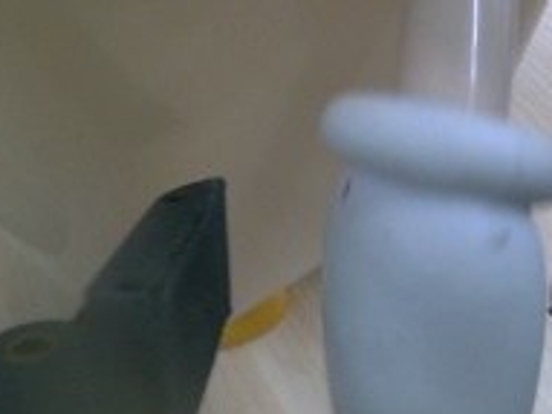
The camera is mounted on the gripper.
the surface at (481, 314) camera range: 79mm
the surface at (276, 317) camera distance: 258mm
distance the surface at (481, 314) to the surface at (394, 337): 12mm
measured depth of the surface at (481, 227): 81mm
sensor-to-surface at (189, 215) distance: 93mm
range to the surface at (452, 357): 80mm
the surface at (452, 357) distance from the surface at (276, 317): 181mm
